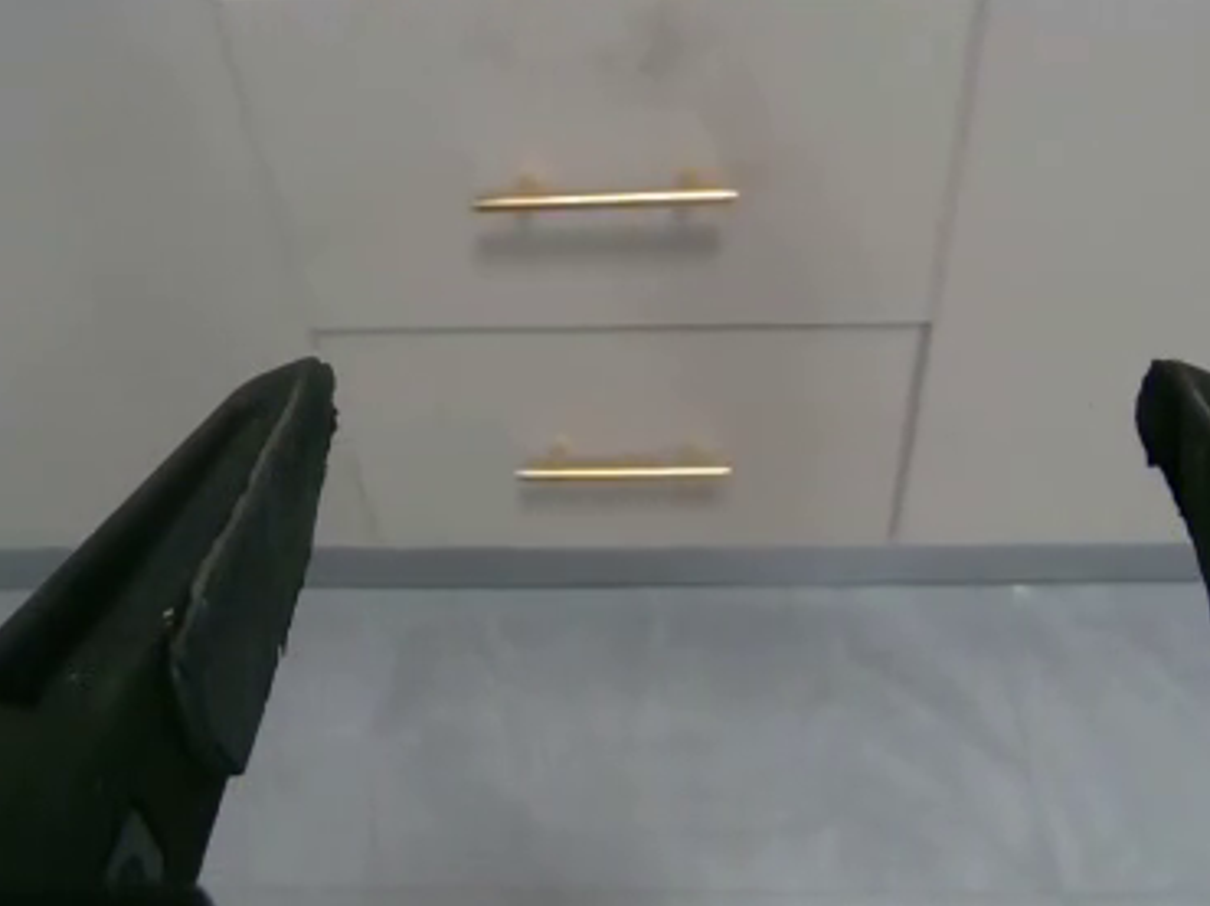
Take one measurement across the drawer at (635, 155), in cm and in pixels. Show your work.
True size: about 40.2 cm
Opposite edges: (268, 160), (948, 151)
Size in the image = sqrt((948 - 268)^2 + (160 - 151)^2) = 680 px
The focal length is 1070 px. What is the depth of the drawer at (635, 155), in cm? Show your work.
Distance = focal length * true size / size in the image = 1070 * 40.2 / 680 = 63.3 cm
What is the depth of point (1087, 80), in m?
0.600
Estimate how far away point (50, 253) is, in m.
0.682
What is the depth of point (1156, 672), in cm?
83.2
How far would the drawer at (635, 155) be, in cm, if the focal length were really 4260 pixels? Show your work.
Distance = focal length * true size / size in the image = 4260 * 40.2 / 680 = 251.8 cm
